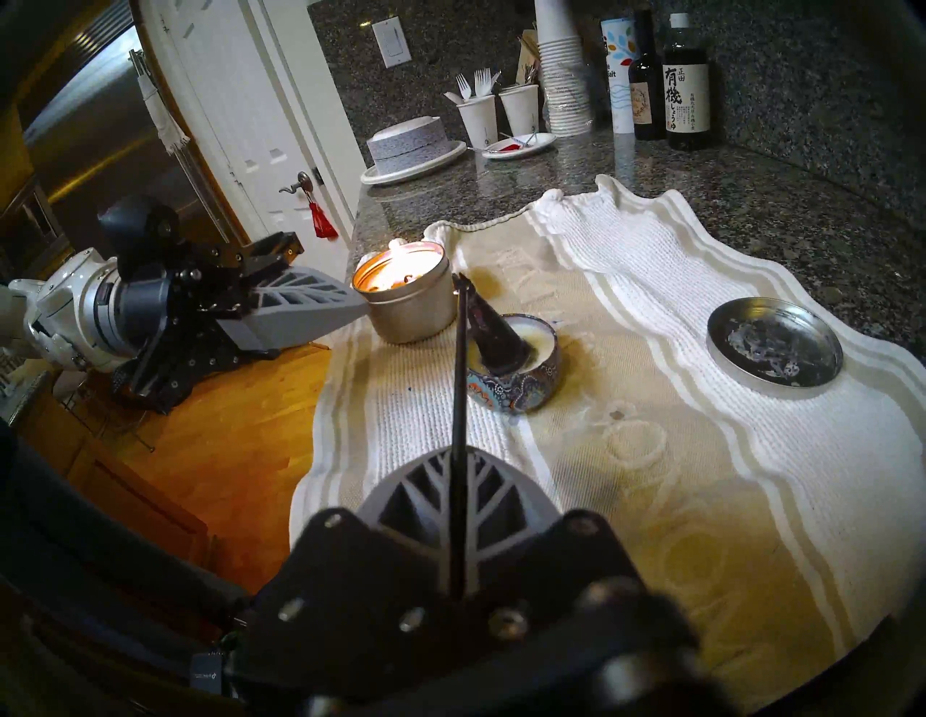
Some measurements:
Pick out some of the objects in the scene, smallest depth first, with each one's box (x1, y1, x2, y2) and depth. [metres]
1. white beige towel: [290, 176, 926, 709]; 0.118 m
2. round metal lid: [707, 297, 843, 398]; 0.183 m
3. dark glass bottle: [454, 273, 532, 376]; 0.185 m
4. patterned candle bowl: [467, 314, 561, 414]; 0.188 m
5. dark glass bottle: [663, 13, 711, 151]; 0.419 m
6. dark glass bottle: [628, 9, 666, 140]; 0.484 m
7. white paper cup: [535, 0, 577, 43]; 0.557 m
8. white plate: [482, 133, 557, 160]; 0.677 m
9. white paper cup: [500, 84, 540, 136]; 0.719 m
10. white paper cup: [458, 94, 498, 149]; 0.736 m
11. white plate: [360, 141, 467, 185]; 0.760 m
12. white plastic fork: [474, 68, 492, 98]; 0.810 m

